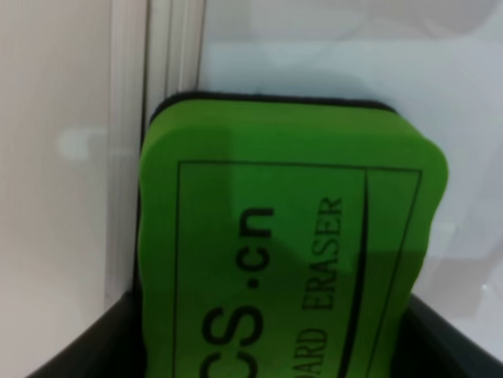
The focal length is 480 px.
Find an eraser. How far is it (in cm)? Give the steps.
Pixel: (291, 237)
Endpoints: (138, 234), (428, 241)
Span in the image = √((428 - 138)² + (241 - 234)²) = 290 px
Real span ≈ 5.5 cm
Depth = focal length · real span / span in the image = 480 · 5.5 / 290 = 9.1 cm
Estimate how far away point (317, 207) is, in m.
0.09
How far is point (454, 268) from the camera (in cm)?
13.2
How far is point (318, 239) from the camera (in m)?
0.09
